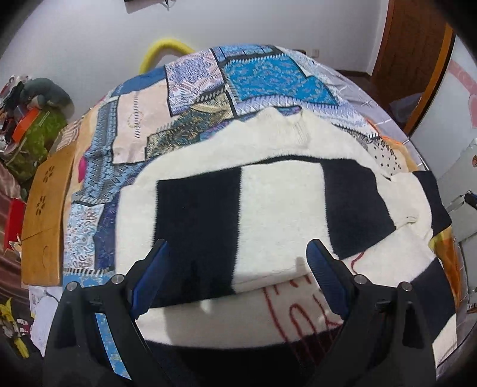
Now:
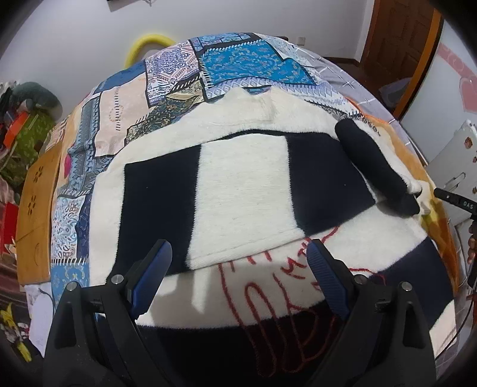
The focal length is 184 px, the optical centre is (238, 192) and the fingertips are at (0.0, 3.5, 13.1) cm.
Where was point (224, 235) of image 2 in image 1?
[269, 260]
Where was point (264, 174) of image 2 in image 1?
[303, 200]
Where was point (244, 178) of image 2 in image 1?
[285, 204]
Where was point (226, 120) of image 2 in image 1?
[264, 144]
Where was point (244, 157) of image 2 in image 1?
[284, 183]
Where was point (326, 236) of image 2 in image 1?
[354, 259]
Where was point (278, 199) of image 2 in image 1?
[316, 225]
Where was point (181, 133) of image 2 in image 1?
[217, 153]
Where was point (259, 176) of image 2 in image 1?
[299, 202]
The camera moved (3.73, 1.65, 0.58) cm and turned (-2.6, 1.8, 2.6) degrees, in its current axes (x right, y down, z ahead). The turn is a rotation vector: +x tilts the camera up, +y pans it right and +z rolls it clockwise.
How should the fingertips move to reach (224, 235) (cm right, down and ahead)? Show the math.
In image 1: (269, 260)
Lens distortion: small
With the camera's turn undone = (269, 260) rotated by (2.6, -1.8, -2.6) degrees = (265, 249)
Shift in x = 265 - 224 = 41 px
Pixels from centre = 265 - 238 = 27 px
Depth = (focal length * move right - pixels from centre * move ahead) / shift = (184 * 3.73 - 27 * 0.58) / 41 = (686.32 - 15.66) / 41 = 670.66 / 41 = 16.4 cm
Right of the camera = (x - centre x) * depth / focal length = (224 - 238) * 16.4 / 184 = -1.2 cm
Down from the camera = (y - centre y) * depth / focal length = (235 - 192) * 16.4 / 184 = 3.8 cm
From the fingertips = (right, down, depth) - fingertips = (-1.2, 3.8, 16.4) - (0.0, 3.5, 13.1) = (-1.2, 0.3, 3.3) cm
Would the fingertips close on that exact spot? no
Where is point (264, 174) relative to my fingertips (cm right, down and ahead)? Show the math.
In image 1: (303, 200)
Lens distortion: too large to triangulate
Estimated depth ~ 18.2 cm
Right of the camera = (x - centre x) * depth / focal length = (264 - 238) * 18.2 / 184 = 2.6 cm
Down from the camera = (y - centre y) * depth / focal length = (174 - 192) * 18.2 / 184 = -1.8 cm
From the fingertips = (right, down, depth) - fingertips = (2.6, -1.8, 18.2) - (0.0, 3.5, 13.1) = (2.6, -5.3, 5.1) cm
Would the fingertips close on that exact spot? no
